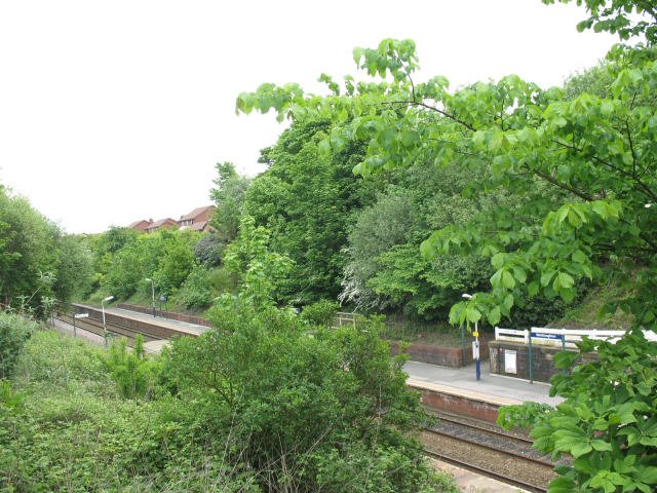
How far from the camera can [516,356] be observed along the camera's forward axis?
61.2ft

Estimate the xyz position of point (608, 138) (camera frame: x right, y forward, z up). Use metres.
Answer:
(1.86, 3.25, 0.72)

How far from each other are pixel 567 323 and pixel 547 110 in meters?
20.0

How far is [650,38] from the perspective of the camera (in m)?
4.77

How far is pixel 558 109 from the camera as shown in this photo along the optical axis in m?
2.93

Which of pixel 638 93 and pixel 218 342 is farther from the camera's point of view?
pixel 218 342

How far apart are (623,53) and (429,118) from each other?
2.83m

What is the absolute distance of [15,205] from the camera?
29.0 m

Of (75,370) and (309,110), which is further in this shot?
(75,370)

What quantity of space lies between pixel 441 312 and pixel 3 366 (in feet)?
58.8

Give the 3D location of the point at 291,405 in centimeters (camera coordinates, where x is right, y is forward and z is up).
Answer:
(-52, 678, -220)

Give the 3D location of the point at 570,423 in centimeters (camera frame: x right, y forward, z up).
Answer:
(129, 262, -95)

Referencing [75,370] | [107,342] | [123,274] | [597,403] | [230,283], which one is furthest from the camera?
[123,274]

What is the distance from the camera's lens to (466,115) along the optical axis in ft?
12.2

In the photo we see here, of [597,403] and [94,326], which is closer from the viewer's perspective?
[597,403]

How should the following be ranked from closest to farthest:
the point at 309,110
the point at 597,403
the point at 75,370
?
the point at 597,403 < the point at 309,110 < the point at 75,370

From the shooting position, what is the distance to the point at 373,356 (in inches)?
336

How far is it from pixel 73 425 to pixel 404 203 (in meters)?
18.6

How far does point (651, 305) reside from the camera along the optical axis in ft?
11.6

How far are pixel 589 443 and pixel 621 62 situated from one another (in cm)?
449

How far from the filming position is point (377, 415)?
8.20m

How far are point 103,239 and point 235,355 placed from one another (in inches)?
2993

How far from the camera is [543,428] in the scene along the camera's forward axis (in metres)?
2.81
